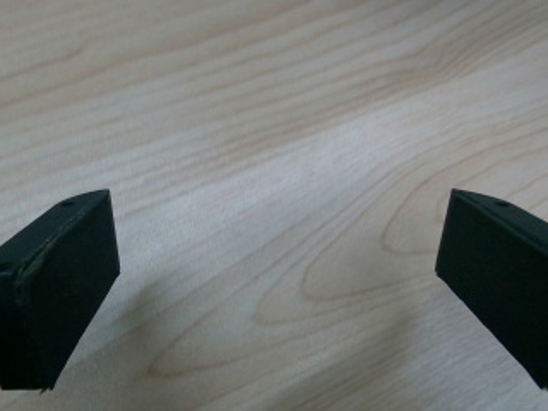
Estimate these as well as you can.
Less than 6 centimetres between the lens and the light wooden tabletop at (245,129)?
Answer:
Nope.
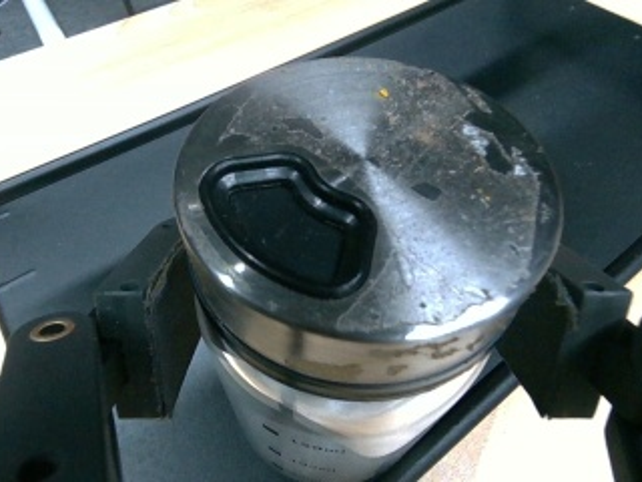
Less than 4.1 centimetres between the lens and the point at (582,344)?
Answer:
Nope.
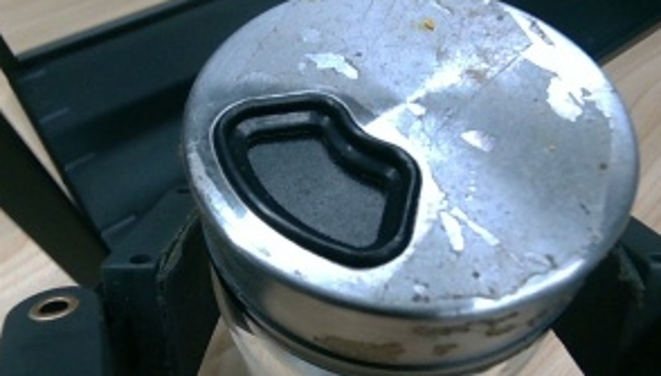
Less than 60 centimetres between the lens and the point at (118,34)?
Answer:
Yep.
